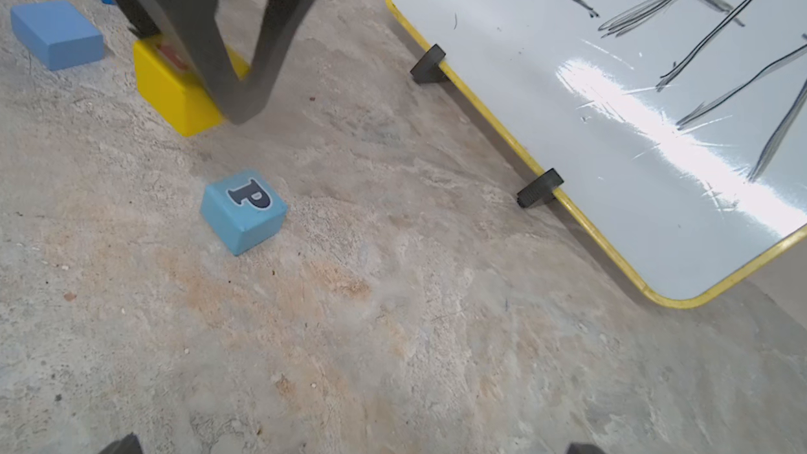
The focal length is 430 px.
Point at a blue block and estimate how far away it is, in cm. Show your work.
Position in the image: (241, 208)
Edges: (214, 231), (270, 187)
Apparent size = √((270 - 214)² + (231 - 187)²) = 71 px
Actual size ≈ 3.3 cm
Distance = focal length × actual size / apparent size = 430 × 3.3 / 71 = 20.0 cm
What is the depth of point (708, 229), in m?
0.291
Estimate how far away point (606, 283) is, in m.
0.322
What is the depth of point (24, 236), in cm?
17.4
